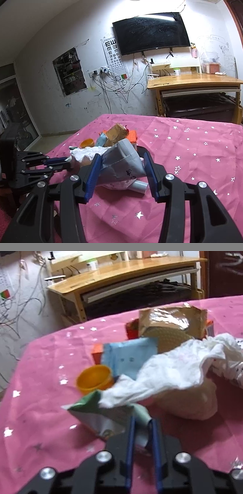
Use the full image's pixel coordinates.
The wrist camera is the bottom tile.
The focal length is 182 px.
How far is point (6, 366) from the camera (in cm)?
127.6
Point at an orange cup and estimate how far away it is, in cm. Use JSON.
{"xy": [93, 378], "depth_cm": 20.1}
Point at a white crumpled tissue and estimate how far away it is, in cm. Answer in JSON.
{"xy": [170, 371], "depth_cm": 14.2}
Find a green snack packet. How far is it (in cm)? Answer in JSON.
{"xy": [108, 415], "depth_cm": 13.9}
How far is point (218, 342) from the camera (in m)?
0.15
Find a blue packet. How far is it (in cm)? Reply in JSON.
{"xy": [129, 356], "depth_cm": 20.3}
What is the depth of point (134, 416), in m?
0.12
